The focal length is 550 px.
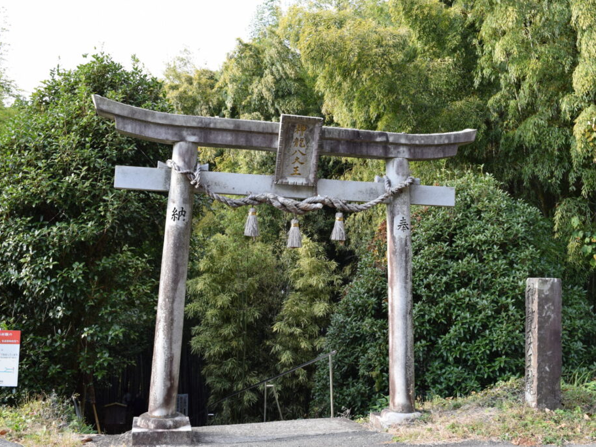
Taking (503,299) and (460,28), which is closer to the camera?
(503,299)

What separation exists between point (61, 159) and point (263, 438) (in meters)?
3.57

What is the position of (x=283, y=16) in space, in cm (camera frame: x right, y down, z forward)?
(-26, -370, 983)

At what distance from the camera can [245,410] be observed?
935 cm

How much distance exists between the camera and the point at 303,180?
5.16 meters

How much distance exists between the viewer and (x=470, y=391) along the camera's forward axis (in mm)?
5762

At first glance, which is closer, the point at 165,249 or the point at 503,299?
the point at 165,249

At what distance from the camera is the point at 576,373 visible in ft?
18.7

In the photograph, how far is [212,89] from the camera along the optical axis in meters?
12.2

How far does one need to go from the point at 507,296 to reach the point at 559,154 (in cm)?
238

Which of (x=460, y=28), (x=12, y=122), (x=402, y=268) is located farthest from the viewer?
(x=460, y=28)

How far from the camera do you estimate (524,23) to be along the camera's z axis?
7.30m

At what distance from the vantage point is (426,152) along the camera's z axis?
5.45 m

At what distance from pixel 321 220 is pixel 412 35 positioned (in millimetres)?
3360

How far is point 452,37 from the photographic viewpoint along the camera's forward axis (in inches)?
319

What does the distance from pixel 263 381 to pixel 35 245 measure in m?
3.56

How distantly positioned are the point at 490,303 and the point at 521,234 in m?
0.94

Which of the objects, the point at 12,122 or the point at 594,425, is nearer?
the point at 594,425

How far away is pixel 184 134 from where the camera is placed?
4858 millimetres

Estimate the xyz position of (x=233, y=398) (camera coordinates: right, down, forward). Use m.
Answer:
(-1.11, 3.00, 9.42)

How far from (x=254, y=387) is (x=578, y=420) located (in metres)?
5.78

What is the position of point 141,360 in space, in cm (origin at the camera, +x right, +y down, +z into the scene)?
(-317, 279, 1121)

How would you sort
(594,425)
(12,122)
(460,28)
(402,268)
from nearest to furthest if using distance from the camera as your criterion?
(594,425) → (402,268) → (12,122) → (460,28)
